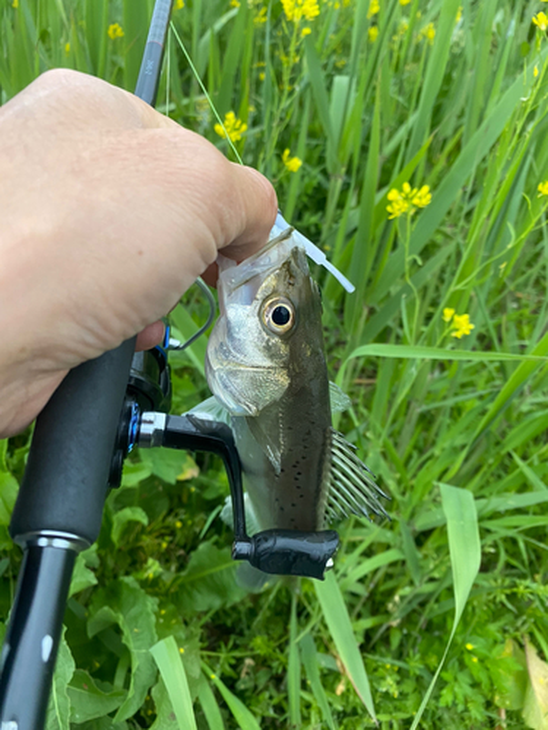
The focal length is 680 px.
Can I get the width of the rod grip? Roughly is fine.
Answer:
24 mm wide.
